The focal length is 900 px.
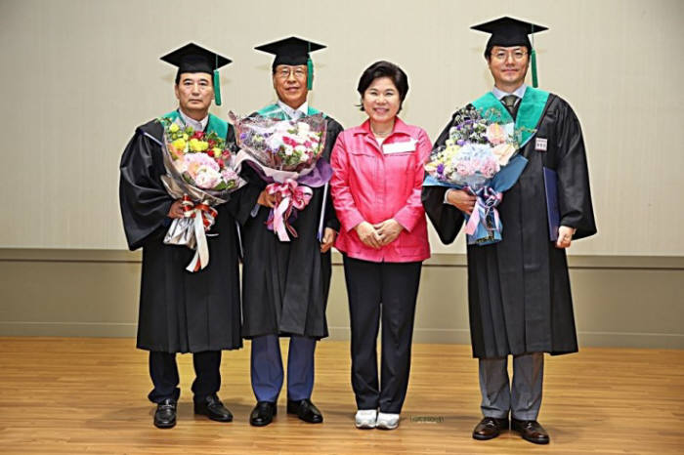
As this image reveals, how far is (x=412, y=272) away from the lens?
3885mm

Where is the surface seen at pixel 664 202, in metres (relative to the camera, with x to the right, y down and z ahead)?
(2.12, -0.16, 5.91)

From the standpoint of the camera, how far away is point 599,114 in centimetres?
592

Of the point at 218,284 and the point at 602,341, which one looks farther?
the point at 602,341

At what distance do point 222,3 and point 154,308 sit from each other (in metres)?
2.77

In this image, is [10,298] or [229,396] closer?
[229,396]

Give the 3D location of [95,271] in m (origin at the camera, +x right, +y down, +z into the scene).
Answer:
(-1.70, 0.31, 6.18)

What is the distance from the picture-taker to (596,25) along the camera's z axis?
587 centimetres

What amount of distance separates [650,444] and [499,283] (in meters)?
0.92

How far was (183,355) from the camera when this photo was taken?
18.0 ft

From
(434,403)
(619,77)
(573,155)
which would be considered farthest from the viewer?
(619,77)

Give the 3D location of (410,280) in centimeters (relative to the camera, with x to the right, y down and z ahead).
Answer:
(30, 23, 388)

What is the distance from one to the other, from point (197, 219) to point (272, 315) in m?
0.54

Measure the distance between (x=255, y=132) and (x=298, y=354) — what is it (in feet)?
3.42

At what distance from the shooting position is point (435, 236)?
6055 mm

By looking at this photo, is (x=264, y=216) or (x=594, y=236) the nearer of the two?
(x=264, y=216)

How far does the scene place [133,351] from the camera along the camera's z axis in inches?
222

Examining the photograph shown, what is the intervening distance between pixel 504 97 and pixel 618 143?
2420mm

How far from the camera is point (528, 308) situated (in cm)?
372

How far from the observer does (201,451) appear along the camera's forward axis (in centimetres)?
359

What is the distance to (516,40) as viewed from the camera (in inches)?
147

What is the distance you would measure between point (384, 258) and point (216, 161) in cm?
82

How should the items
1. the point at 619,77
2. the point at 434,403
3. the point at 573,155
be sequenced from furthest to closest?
1. the point at 619,77
2. the point at 434,403
3. the point at 573,155
